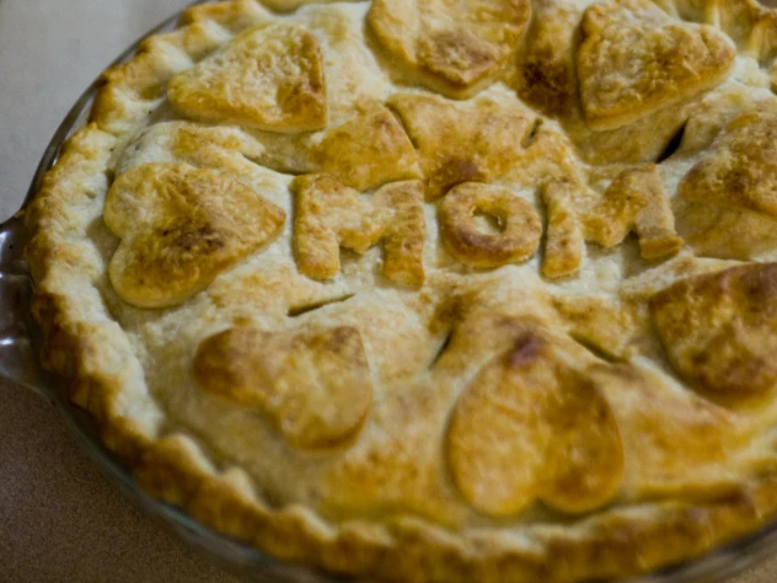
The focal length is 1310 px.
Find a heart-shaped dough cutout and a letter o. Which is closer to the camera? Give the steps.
Heart-shaped dough cutout: pixel (534, 434), depth ~ 35.0 cm
Letter o: pixel (485, 242), depth ~ 39.8 cm
Comparison: 35.0 < 39.8
Closer: heart-shaped dough cutout
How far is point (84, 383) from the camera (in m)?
0.365
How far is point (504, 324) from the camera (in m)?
0.373
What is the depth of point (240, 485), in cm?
34.5
